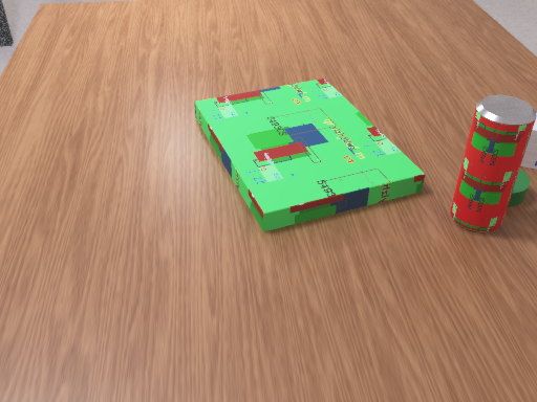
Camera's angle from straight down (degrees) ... 52
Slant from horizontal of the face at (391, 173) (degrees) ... 0
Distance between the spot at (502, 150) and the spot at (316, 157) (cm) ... 20.6
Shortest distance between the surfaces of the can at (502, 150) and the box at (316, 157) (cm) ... 4.0
